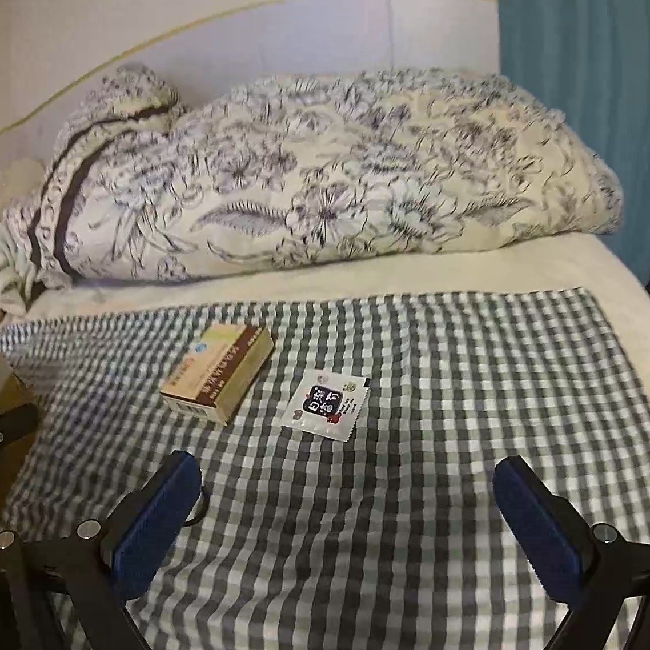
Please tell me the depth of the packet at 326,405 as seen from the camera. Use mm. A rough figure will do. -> Approx. 301 mm
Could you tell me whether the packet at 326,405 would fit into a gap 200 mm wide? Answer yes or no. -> Yes
